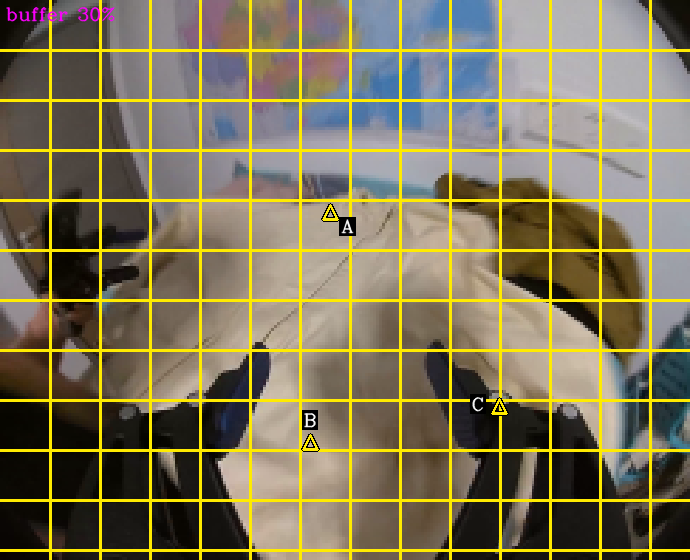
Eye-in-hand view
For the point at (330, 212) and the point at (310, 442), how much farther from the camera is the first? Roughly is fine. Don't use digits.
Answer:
Twenty-four centimetres
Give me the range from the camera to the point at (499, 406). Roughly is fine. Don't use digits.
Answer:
Six centimetres
